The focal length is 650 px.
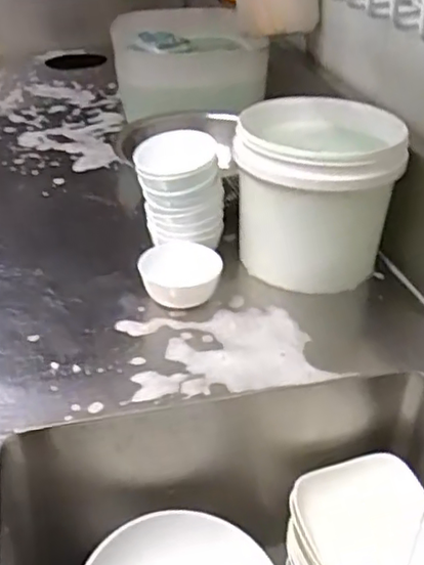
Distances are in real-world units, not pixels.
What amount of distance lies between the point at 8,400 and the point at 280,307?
353 mm

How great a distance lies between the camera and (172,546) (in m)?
0.75

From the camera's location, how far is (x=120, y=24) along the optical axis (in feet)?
4.58

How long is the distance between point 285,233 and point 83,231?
40.5cm

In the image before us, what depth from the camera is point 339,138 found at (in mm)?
925

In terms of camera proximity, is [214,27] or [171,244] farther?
[214,27]

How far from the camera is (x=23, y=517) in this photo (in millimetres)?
675

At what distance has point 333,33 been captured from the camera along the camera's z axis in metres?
1.12

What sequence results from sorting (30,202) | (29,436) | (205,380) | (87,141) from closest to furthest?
(29,436)
(205,380)
(30,202)
(87,141)

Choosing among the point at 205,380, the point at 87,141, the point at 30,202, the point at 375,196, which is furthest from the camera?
the point at 87,141

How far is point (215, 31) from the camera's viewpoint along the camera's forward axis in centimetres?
134.1

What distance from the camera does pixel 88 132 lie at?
1.35 metres

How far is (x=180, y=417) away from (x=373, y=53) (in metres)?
0.76

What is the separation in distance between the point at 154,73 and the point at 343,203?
1.877 ft

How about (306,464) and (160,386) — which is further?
(306,464)

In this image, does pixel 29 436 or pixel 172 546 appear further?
pixel 172 546

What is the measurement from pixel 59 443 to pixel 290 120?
1.782 ft

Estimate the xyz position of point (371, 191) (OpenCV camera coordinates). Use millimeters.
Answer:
(194, -111, 801)

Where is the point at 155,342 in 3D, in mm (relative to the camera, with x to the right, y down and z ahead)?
(-70, 73, 794)

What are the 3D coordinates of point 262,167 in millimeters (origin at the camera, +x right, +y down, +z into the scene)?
(63, -144, 811)

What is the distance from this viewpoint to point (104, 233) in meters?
1.10

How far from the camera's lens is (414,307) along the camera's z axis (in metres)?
0.85

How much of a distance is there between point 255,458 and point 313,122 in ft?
1.54
